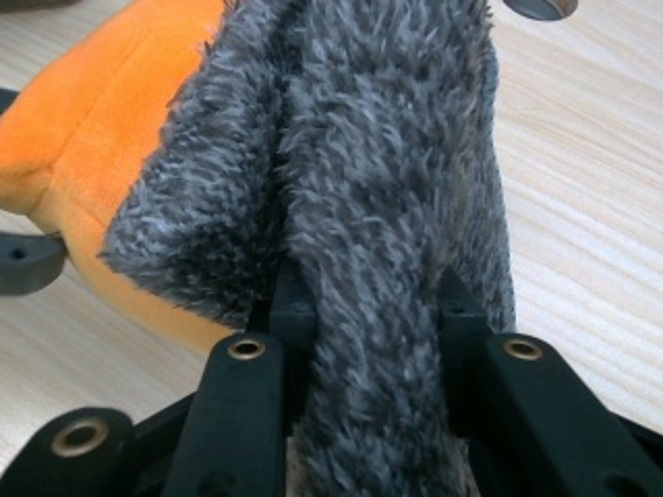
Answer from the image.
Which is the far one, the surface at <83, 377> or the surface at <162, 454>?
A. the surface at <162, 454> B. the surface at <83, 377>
B.
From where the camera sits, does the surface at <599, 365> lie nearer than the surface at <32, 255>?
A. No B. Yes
A.
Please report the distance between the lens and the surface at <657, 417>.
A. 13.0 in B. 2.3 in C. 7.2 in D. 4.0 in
C.
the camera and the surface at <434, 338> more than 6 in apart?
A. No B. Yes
A.
